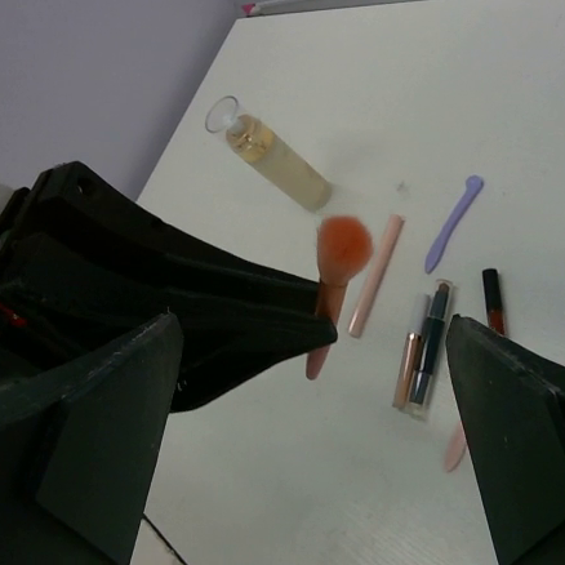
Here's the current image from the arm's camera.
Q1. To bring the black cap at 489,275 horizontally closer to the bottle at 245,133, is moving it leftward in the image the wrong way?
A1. No

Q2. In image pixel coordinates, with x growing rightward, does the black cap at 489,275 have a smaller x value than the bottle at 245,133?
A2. No

